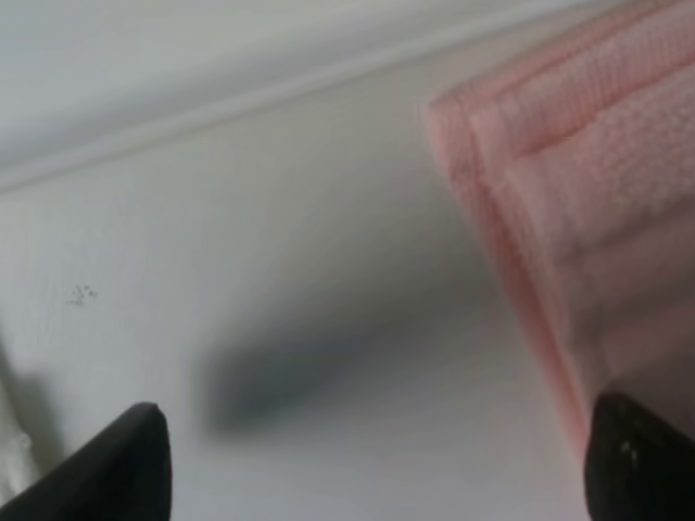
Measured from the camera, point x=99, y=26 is 11.0 centimetres away.
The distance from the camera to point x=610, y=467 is 9.7 centimetres.
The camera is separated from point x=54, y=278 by 12.3 centimetres.
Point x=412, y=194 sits 12.1 centimetres from the camera.
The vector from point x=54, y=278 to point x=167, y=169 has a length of 3.0 centimetres.
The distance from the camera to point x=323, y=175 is 11.9 centimetres.
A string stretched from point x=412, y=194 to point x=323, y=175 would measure 1.7 centimetres.
